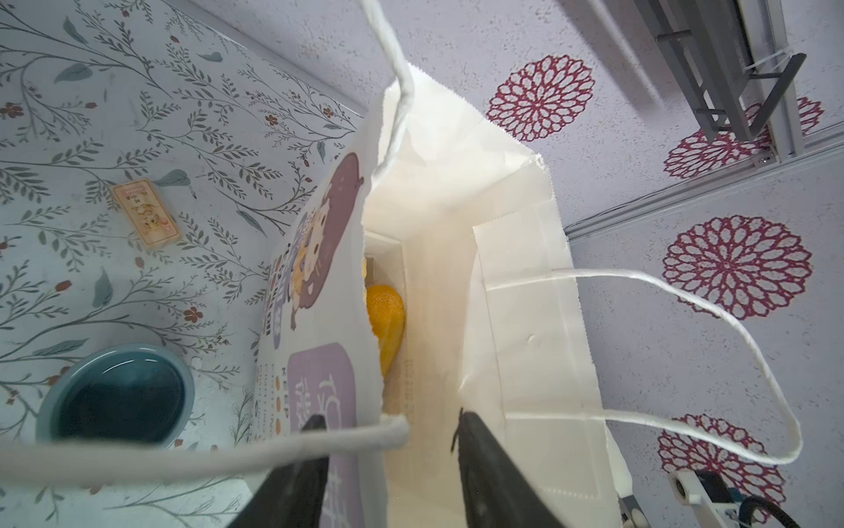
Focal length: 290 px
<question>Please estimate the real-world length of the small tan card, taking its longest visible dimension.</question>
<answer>62 mm</answer>
